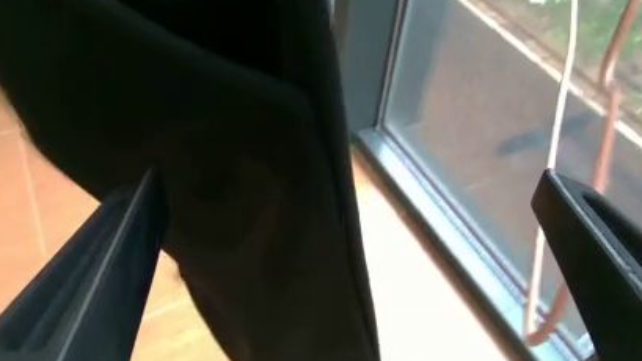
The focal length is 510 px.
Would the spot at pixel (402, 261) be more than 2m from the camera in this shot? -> no
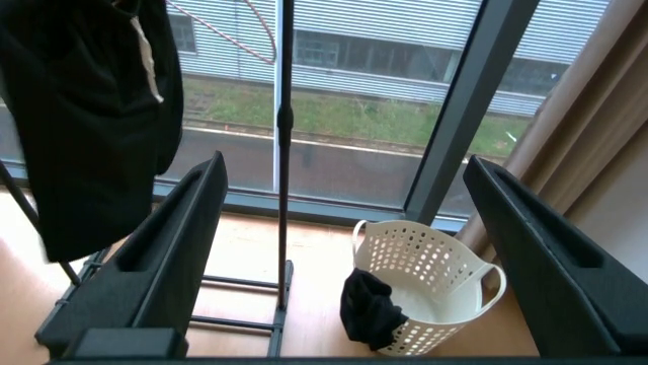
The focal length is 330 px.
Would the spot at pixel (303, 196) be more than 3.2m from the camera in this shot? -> no
